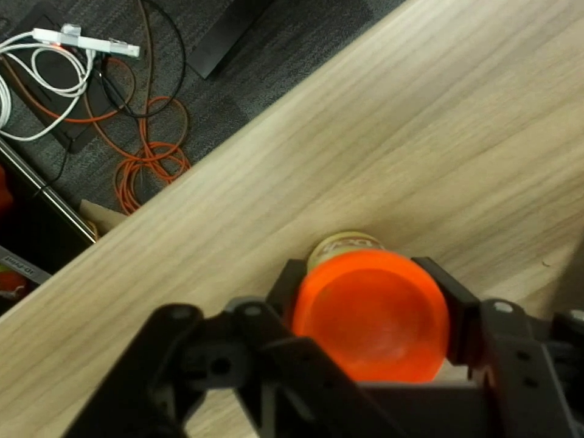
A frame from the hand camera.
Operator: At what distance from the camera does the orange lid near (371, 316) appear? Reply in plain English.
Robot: Seen from the camera, the orange lid near (371, 316) lies at a depth of 0.147 m.
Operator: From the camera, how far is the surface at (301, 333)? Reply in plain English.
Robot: The image puts the surface at (301, 333) at a depth of 0.145 m.
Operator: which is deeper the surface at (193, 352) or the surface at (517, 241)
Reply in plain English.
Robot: For the surface at (193, 352) versus the surface at (517, 241), the deeper object is the surface at (517, 241).
